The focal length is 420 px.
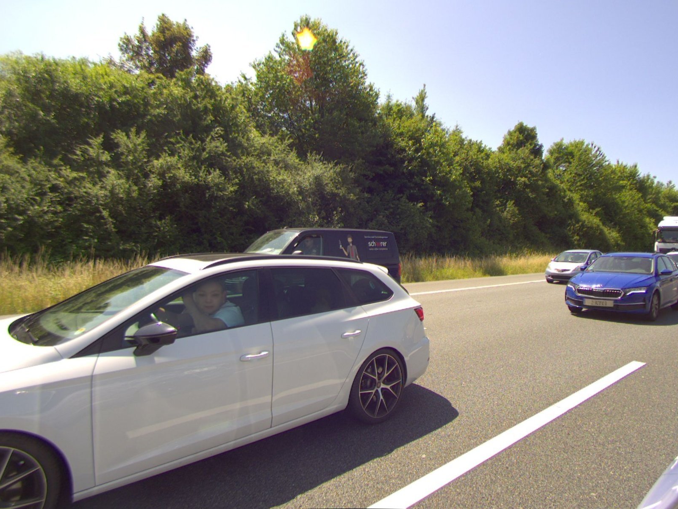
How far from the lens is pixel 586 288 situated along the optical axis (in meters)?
9.37

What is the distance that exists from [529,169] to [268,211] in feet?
95.6

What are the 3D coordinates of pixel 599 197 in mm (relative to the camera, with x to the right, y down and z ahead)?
(31952, -6717, 50470)

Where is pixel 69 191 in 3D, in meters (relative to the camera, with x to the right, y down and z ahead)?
(-9.08, -2.03, 14.46)

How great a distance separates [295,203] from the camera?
748 inches

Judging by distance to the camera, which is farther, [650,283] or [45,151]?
[45,151]

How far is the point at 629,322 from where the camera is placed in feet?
28.1

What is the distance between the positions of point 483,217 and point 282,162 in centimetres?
1908

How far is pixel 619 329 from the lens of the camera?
307 inches

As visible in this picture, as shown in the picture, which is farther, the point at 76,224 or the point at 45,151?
the point at 45,151

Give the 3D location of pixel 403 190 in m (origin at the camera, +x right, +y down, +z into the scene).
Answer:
(4.29, -4.07, 27.62)

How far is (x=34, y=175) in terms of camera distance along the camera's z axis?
14.0m

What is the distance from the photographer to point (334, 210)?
68.5 ft

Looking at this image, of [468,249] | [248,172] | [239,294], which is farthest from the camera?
[468,249]

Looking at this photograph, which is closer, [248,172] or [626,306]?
[626,306]

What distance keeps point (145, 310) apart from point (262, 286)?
1.39 metres

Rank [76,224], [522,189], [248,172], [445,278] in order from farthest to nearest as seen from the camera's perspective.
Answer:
[522,189] → [445,278] → [248,172] → [76,224]

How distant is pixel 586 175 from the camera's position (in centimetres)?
5004

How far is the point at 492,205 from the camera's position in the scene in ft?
112

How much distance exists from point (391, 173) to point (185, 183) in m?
15.3

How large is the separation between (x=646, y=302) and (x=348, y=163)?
56.3ft

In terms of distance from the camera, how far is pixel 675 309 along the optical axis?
10.5 m

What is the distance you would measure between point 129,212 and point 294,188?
7010 mm
